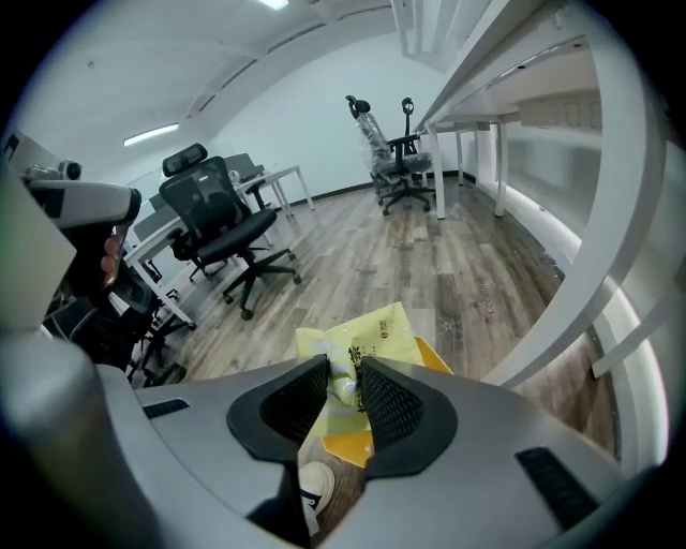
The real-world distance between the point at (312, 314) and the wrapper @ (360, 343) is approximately 0.70m.
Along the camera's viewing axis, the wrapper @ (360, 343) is 0.12m out.
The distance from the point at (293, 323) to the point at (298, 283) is 0.32m.
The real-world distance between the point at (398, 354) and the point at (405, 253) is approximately 0.90m.
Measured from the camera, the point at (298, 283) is 1.04m away.
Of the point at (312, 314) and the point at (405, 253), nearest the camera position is the point at (312, 314).
